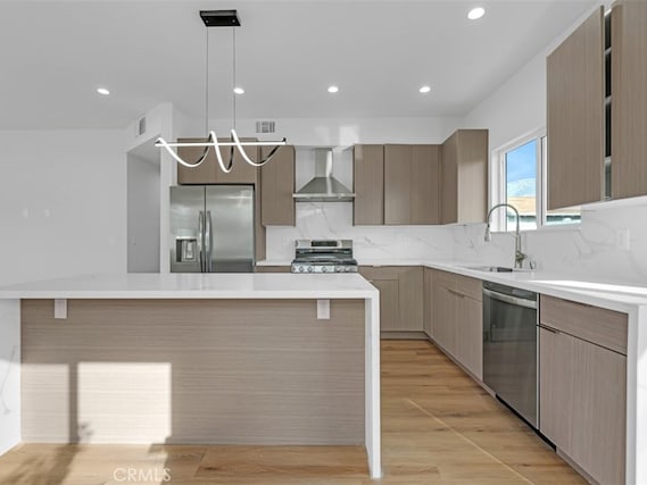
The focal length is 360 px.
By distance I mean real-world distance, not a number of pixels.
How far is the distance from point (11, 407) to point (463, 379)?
3051mm

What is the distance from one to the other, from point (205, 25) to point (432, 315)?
133 inches

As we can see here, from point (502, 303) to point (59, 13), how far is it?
3.60 m

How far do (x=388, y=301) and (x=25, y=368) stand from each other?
3.26m

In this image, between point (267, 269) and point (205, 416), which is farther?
point (267, 269)

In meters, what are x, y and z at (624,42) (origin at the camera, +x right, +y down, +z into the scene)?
(1.39, -0.92, 1.69)

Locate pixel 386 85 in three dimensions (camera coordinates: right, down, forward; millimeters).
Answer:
(633, -1591, 3697)

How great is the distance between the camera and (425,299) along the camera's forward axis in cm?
416

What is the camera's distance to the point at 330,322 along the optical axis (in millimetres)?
2053

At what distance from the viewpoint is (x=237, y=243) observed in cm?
411

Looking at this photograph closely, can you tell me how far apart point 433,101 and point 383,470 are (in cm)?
374

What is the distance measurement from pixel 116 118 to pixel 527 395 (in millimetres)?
5200

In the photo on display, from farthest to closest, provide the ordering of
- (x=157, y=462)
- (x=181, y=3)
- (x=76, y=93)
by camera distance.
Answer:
1. (x=76, y=93)
2. (x=181, y=3)
3. (x=157, y=462)

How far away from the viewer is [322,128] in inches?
185

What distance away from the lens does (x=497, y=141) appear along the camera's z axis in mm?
3721

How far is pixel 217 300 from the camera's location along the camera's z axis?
6.74ft

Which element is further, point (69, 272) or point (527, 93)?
point (69, 272)

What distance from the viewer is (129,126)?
492cm

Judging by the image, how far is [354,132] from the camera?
4.72m

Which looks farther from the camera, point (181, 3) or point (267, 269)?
point (267, 269)

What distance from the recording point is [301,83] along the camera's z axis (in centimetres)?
364

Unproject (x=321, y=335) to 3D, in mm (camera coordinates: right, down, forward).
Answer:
(-14, 526, 2053)

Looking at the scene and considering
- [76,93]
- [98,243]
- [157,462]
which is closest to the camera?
[157,462]
